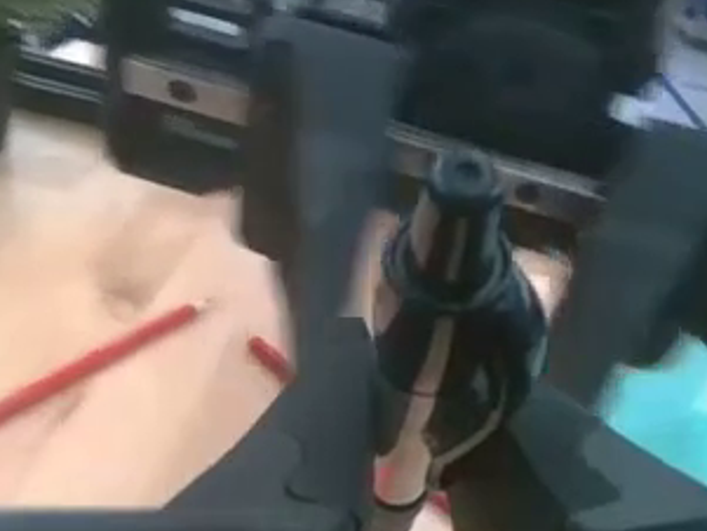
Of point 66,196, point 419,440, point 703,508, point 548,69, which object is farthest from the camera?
point 66,196

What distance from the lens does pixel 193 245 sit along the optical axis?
46.5 centimetres

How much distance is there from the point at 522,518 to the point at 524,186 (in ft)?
0.362

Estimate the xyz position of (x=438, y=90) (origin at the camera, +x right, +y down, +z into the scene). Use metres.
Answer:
(0.019, -0.039, 0.170)

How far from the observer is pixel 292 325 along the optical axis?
12.3 centimetres

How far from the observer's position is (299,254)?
13.0cm

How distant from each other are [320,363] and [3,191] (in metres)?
0.445

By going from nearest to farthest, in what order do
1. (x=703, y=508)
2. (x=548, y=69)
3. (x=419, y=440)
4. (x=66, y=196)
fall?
(x=703, y=508) < (x=419, y=440) < (x=548, y=69) < (x=66, y=196)

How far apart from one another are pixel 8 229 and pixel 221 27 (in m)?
0.323

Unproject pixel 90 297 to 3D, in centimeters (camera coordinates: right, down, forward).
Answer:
(-13.9, 1.7, 39.8)

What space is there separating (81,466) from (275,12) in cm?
21.5

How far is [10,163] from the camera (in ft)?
1.672

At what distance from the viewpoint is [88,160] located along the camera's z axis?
0.536 m

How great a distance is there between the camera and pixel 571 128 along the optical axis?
0.551 feet

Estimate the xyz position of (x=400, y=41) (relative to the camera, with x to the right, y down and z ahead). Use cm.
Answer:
(1.0, -5.0, 16.9)

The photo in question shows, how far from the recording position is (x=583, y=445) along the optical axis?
73 mm

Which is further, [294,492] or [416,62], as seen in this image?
[416,62]

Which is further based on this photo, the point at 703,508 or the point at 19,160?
the point at 19,160

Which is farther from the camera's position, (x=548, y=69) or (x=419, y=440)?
(x=548, y=69)

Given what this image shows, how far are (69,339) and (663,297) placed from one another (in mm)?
300

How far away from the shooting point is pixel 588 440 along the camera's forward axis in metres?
0.075

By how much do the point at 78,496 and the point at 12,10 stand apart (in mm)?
284

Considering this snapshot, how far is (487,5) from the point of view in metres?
0.167
